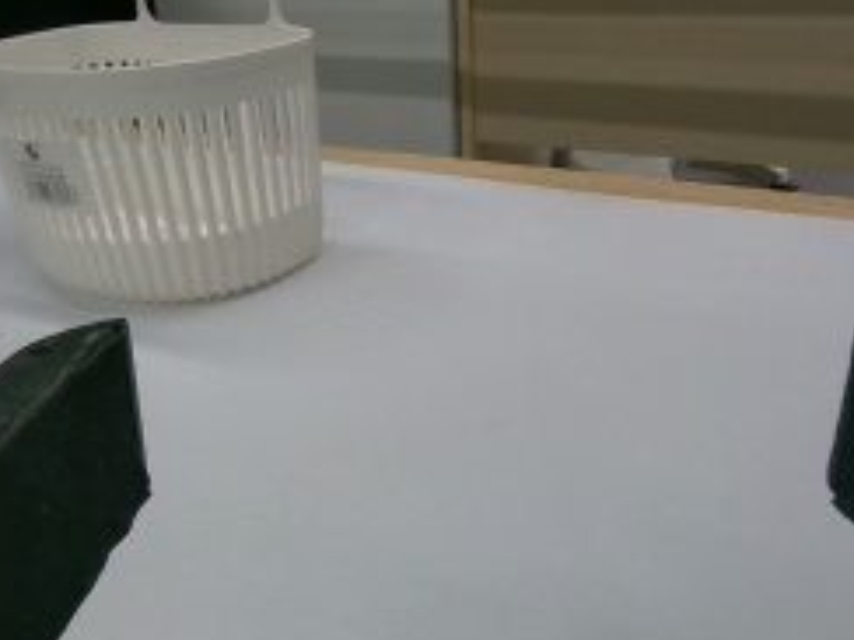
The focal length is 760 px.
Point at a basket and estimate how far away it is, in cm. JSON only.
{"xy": [148, 117], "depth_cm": 28.5}
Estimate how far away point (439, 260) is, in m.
0.356
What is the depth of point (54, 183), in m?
0.307
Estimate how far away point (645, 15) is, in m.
1.333
